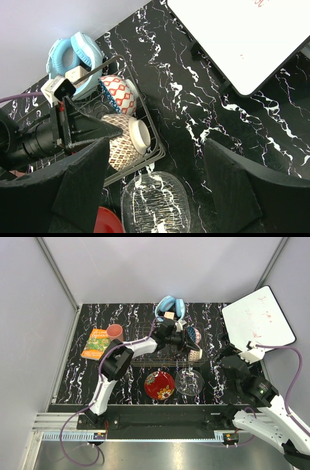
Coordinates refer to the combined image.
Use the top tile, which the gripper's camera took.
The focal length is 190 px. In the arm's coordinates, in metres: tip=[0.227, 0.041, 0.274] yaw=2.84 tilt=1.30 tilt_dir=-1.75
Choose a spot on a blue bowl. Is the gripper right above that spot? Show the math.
Blue bowl: at (119, 93)
Going straight down, the gripper lands at: (210, 176)
Offset right in the image ≈ -0.142 m
Offset up in the image ≈ 0.157 m
Image right, in the arm's axes = (cos(yaw), sin(yaw)) = (cos(2.84), sin(2.84)) = (-0.955, 0.297)
Image up, in the arm's axes = (-sin(yaw), cos(yaw)) = (-0.297, -0.955)
Move = offset right × image right + offset up × image up = -0.142 × (-0.955, 0.297) + 0.157 × (-0.297, -0.955) = (0.089, -0.192) m
New position = tip + move = (0.227, 0.041) + (0.089, -0.192) = (0.316, -0.151) m
Length of the move = √(0.089² + (-0.192)²) = 0.212 m
Lined up (within 0.02 m)? 0.212 ≥ 0.02, so no
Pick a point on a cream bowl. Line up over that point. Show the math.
Cream bowl: at (123, 141)
Going straight down, the gripper lands at: (210, 176)
Offset right in the image ≈ -0.116 m
Offset up in the image ≈ 0.050 m
Image right, in the arm's axes = (cos(yaw), sin(yaw)) = (cos(2.84), sin(2.84)) = (-0.955, 0.297)
Image up, in the arm's axes = (-sin(yaw), cos(yaw)) = (-0.297, -0.955)
Move = offset right × image right + offset up × image up = -0.116 × (-0.955, 0.297) + 0.050 × (-0.297, -0.955) = (0.096, -0.082) m
New position = tip + move = (0.227, 0.041) + (0.096, -0.082) = (0.323, -0.041) m
Length of the move = √(0.096² + (-0.082)²) = 0.126 m
Lined up to begin with (within 0.02 m)? 0.126 ≥ 0.02, so no
